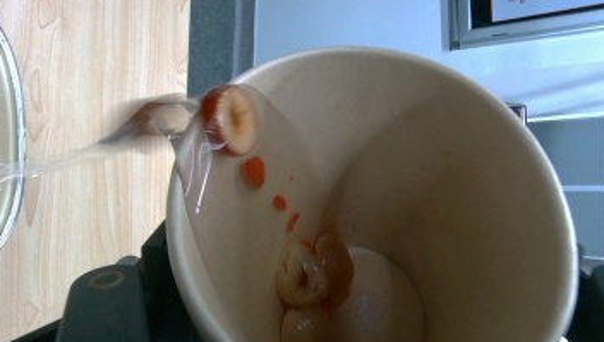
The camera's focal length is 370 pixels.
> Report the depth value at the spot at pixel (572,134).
175.1 cm
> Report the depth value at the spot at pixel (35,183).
32.1 cm
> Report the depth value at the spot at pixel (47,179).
33.1 cm
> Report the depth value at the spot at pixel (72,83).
35.7 cm
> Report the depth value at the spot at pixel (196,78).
144.8 cm
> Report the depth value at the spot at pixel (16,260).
30.6 cm
